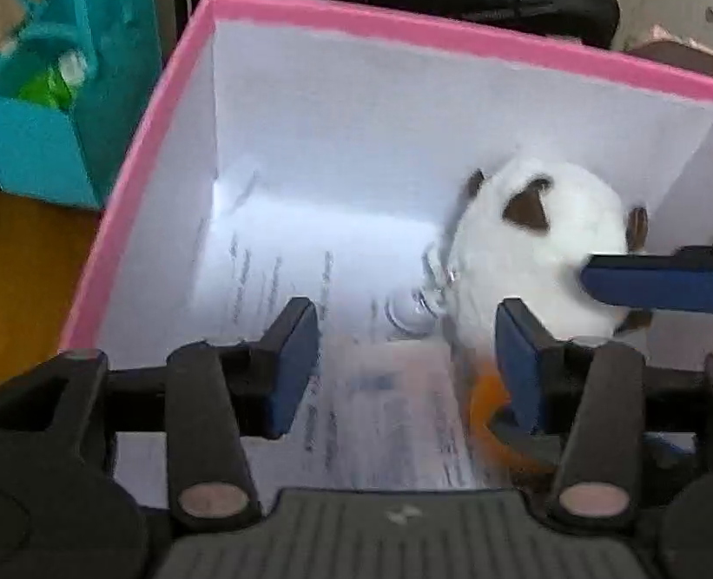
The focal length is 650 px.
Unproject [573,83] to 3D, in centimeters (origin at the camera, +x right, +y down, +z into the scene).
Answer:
(7.6, -7.0, 20.8)

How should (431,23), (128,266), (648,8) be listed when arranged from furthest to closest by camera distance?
(648,8), (431,23), (128,266)

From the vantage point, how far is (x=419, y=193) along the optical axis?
0.263m

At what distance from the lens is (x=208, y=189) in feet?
0.833

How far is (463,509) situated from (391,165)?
202 millimetres

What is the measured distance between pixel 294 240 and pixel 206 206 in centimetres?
4.0

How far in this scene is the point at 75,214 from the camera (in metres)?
1.029

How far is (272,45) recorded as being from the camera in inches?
8.20

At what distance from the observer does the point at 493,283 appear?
22.0 cm

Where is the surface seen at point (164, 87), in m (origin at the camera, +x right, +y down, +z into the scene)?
(-0.054, -0.054, 0.167)

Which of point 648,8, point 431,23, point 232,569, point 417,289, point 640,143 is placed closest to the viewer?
point 232,569

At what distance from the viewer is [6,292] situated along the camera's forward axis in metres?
0.950

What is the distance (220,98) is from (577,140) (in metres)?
0.136

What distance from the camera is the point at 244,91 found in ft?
0.749

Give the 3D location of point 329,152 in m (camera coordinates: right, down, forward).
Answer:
(-0.011, -0.054, 0.251)

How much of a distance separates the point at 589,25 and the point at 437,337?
0.580 m

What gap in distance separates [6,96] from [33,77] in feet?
0.197

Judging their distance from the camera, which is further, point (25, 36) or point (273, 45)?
point (25, 36)

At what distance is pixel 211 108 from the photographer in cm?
22.9

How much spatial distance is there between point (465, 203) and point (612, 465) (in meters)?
0.202

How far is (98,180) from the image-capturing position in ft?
2.589

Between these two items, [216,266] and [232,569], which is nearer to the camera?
[232,569]

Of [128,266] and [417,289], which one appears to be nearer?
[128,266]
